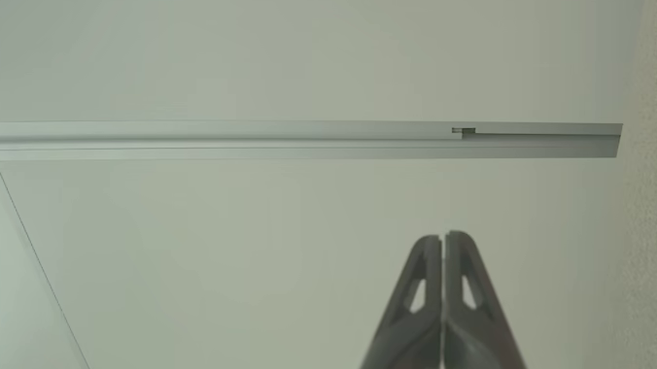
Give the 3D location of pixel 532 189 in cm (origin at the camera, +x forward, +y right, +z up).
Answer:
(68.8, 30.4, -0.7)

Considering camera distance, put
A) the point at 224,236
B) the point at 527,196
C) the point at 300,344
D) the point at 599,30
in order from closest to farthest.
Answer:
1. the point at 599,30
2. the point at 527,196
3. the point at 224,236
4. the point at 300,344

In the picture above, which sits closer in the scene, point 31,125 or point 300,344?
point 31,125

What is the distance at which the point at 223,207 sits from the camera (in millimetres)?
807

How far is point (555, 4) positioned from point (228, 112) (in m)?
0.465

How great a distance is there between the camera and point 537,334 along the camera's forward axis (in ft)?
2.611

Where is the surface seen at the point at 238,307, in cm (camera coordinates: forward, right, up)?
(89.9, -15.8, -21.9)

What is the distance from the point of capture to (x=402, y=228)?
2.489ft

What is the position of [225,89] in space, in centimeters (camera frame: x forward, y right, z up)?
(71.6, -13.9, 13.1)

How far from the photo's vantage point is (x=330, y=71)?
66.8cm

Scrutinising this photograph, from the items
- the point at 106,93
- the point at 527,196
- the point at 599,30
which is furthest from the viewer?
the point at 106,93

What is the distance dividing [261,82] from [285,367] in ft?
1.803

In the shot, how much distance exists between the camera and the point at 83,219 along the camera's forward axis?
0.879m

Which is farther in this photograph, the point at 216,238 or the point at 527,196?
the point at 216,238

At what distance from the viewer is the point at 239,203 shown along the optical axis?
0.797 metres

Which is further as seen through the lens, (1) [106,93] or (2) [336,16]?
(1) [106,93]

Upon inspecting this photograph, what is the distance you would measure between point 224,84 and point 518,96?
40.4cm

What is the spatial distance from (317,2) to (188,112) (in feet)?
0.818

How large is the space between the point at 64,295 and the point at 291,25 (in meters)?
0.666

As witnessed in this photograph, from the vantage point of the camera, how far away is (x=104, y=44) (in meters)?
0.724

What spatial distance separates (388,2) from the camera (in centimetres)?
61.1

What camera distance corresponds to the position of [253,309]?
0.895m
